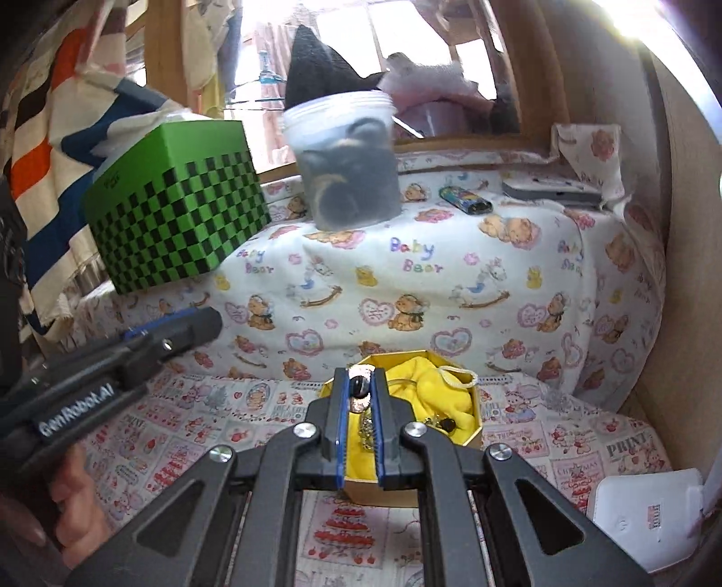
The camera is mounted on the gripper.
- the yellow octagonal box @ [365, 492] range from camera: 5 inches.
